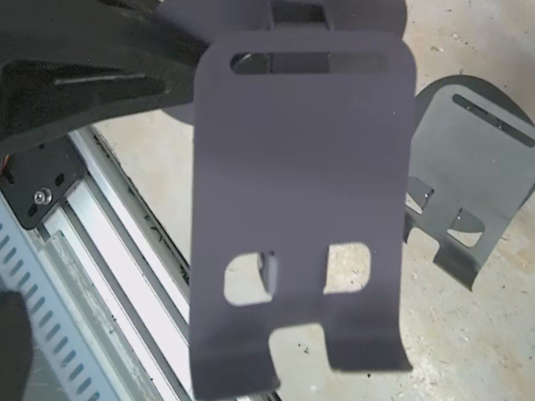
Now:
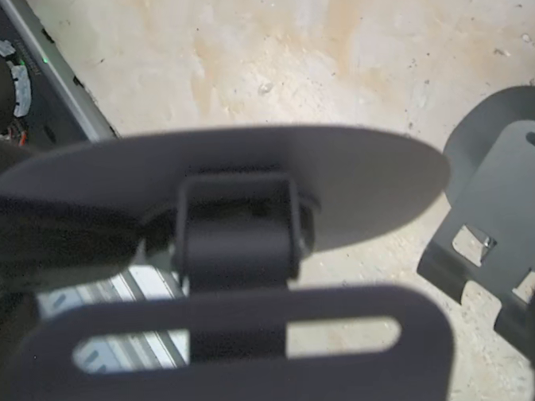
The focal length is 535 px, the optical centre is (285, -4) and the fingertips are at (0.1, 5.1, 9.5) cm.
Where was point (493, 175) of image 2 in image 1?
[428, 134]
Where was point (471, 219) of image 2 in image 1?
[414, 173]
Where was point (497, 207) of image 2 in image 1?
[432, 160]
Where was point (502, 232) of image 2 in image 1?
[437, 181]
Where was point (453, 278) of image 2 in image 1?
[402, 227]
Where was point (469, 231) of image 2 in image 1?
[413, 185]
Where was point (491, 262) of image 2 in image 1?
[430, 208]
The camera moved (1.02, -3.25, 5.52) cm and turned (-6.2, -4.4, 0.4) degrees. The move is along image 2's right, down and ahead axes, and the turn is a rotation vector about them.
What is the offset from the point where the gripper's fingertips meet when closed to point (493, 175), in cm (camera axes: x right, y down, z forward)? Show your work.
Match in image 1: (428, 134)
Lens distortion: small
Without the rotation = (428, 134) rotated by (6.2, 4.4, -0.4) degrees = (470, 75)
Shift in y = 75 − 175 = -100 px
Pixels from centre = 75 − (-4) = 79 px
Depth = (focal length × move down − pixels from centre × move ahead) / shift = (535 × (-3.25) − 79 × 5.52) / (-100) = (-1738.75 − 436.08) / (-100) = -2174.83 / (-100) = 21.7 cm
Right of the camera ≈ 8.5 cm
Down from the camera ≈ 6.8 cm
From the fingertips = (right, down, depth) − fingertips = (8.5, 6.8, 21.7) − (0.1, 5.1, 9.5) = (8.4, 1.7, 12.2) cm
Between the fingers? no
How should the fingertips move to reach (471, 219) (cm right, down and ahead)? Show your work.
Match in image 1: (414, 173)
Lens distortion: small
Without the rotation = (414, 173) rotated by (6.2, 4.4, -0.4) degrees = (455, 113)
Shift in y = 113 − 219 = -106 px
Pixels from centre = 113 − (-4) = 117 px
Depth = (focal length × move down − pixels from centre × move ahead) / shift = (535 × (-3.25) − 117 × 5.52) / (-106) = (-1738.75 − 645.84) / (-106) = -2384.59 / (-106) = 22.5 cm
Right of the camera ≈ 7.8 cm
Down from the camera ≈ 8.7 cm
From the fingertips = (right, down, depth) − fingertips = (7.8, 8.7, 22.5) − (0.1, 5.1, 9.5) = (7.7, 3.6, 13.0) cm
Between the fingers? no
